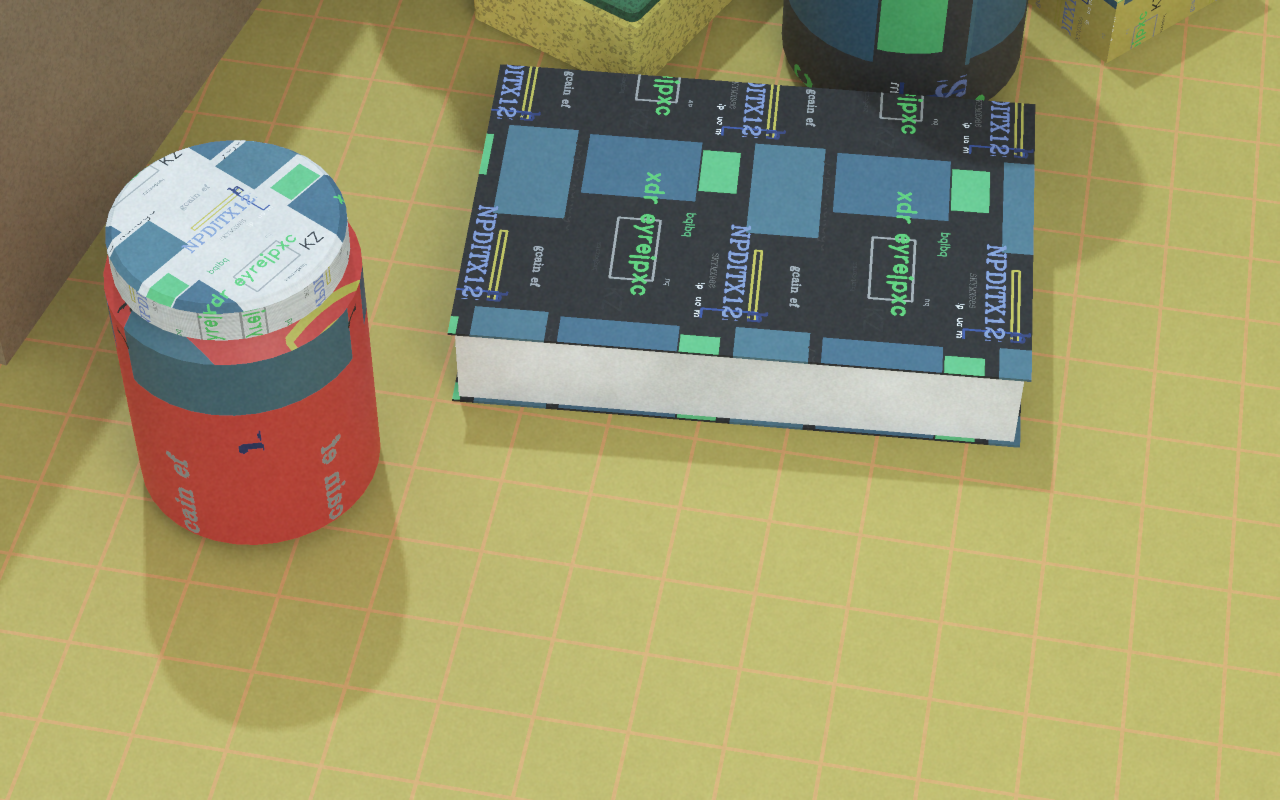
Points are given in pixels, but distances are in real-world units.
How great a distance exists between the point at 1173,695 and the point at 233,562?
28.3 centimetres

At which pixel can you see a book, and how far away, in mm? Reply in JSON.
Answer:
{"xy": [751, 256], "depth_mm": 884}

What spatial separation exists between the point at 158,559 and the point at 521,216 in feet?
0.53

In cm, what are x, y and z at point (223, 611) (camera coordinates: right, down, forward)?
(-12.5, 6.3, 83.2)

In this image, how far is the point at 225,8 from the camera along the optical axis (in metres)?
0.98

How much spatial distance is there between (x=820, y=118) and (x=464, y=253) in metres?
0.13

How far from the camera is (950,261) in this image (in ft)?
2.90

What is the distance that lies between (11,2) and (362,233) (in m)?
0.15

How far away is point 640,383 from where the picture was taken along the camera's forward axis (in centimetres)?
87.3

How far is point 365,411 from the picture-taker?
83.4 centimetres

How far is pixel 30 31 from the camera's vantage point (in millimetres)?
848

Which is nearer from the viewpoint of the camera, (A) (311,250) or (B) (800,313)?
(A) (311,250)

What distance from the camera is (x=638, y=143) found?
0.92 m

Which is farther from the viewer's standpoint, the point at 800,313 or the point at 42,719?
the point at 800,313

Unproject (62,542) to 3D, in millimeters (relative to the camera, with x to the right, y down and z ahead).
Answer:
(-176, 43, 849)

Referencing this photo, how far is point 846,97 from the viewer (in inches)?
36.67

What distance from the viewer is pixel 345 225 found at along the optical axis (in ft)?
2.59

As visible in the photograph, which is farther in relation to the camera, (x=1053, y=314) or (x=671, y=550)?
(x=1053, y=314)
